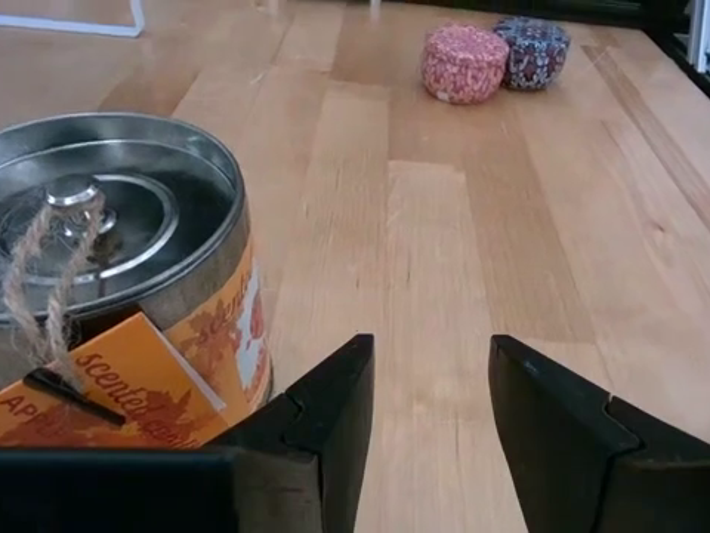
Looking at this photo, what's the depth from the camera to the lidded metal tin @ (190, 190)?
4.8 in.
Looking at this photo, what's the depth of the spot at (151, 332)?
3.9 in.
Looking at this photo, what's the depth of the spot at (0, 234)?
4.3 in.
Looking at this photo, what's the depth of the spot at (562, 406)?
2.7 in.
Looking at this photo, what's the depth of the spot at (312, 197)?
10.6 in.
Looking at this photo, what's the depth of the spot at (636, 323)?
8.5 in.
